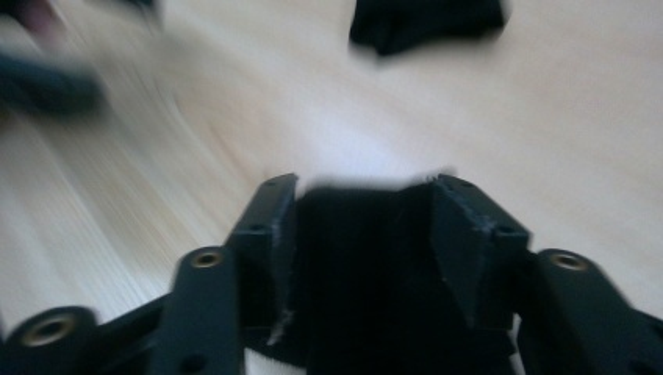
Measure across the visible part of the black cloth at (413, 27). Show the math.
True size ≈ 8.9 cm
Opposite edges: (352, 27), (501, 27)
Size in pixels = 501 - 352 = 149 px
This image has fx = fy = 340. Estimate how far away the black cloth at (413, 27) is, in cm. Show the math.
Distance from the camera = focal length × true size / size in pixels = 340 × 8.9 / 149 = 20.3 cm
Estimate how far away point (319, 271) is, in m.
0.123
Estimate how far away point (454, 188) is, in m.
0.094
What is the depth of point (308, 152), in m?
0.173
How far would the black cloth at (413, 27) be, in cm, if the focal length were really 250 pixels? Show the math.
Distance from the camera = focal length × true size / size in pixels = 250 × 8.9 / 149 = 14.9 cm
